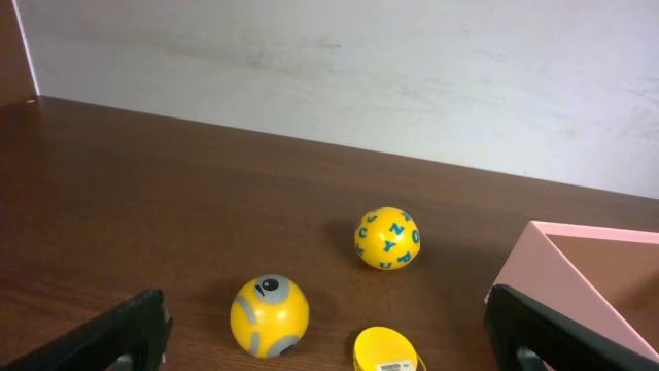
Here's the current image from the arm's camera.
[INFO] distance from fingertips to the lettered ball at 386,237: 231 mm
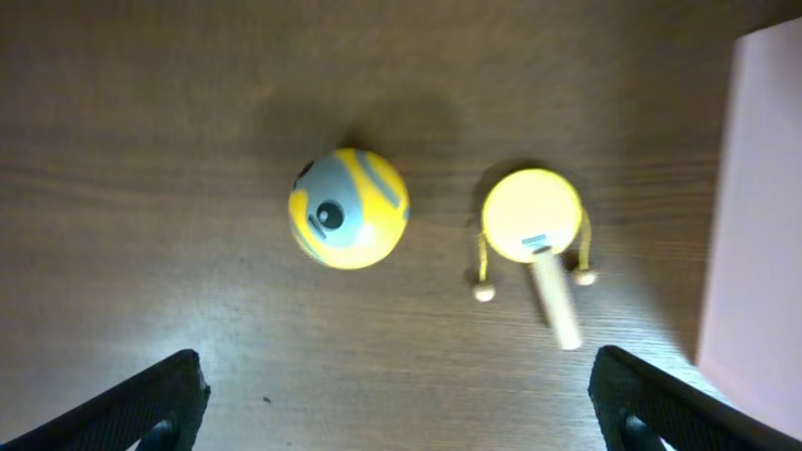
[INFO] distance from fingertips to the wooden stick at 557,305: 156 mm
